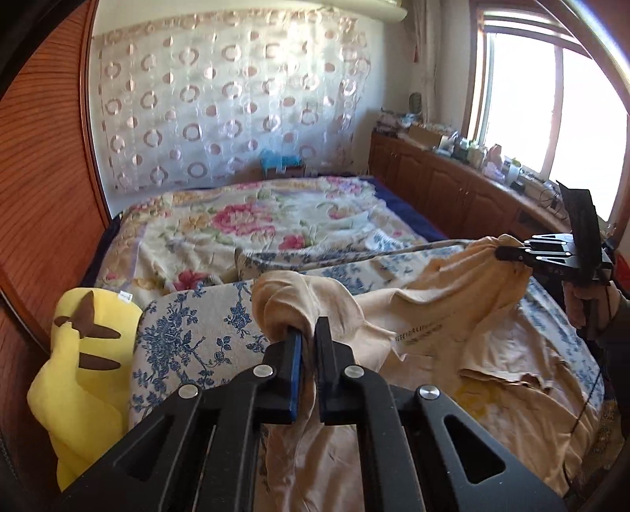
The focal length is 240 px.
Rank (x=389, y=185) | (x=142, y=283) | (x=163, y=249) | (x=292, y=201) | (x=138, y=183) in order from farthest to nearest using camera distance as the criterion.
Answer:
1. (x=389, y=185)
2. (x=138, y=183)
3. (x=292, y=201)
4. (x=163, y=249)
5. (x=142, y=283)

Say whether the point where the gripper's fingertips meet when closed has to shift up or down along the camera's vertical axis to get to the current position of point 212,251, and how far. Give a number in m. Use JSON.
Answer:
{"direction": "up", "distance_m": 0.081}

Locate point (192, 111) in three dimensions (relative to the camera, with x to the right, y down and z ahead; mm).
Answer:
(-842, -1112, 1366)

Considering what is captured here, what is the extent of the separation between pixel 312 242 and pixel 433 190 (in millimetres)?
1193

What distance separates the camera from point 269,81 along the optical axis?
4.687ft

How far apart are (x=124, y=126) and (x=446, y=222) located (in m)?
2.439

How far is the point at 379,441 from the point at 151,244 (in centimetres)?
94.5

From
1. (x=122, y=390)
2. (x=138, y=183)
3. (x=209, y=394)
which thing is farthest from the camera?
(x=138, y=183)

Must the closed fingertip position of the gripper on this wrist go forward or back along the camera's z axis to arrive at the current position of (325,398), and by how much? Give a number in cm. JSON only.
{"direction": "back", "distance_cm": 6.3}

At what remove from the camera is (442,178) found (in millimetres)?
1416

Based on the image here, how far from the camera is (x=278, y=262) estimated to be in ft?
2.015

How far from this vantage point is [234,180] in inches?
71.98

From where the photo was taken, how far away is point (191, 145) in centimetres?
152.1

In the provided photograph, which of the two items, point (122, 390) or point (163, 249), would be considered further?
point (163, 249)

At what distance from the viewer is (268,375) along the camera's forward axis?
0.073 m

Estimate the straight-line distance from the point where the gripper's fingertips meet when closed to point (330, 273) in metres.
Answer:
0.209

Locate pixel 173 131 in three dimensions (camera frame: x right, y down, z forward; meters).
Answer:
(-0.999, -0.981, 1.396)

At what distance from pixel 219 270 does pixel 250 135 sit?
4.641 feet

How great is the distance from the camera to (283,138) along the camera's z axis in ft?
5.787

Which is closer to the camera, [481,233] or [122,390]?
[122,390]

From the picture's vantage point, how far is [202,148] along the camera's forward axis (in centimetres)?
157.4

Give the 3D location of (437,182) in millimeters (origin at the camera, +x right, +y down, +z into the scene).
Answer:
(899, -581, 1472)

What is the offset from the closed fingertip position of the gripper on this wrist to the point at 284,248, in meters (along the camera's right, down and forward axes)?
(-0.083, -0.090, 0.685)

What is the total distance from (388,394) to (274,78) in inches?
78.70

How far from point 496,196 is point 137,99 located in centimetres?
245.9

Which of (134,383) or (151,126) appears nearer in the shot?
(134,383)

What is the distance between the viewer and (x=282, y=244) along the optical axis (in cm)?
83.4
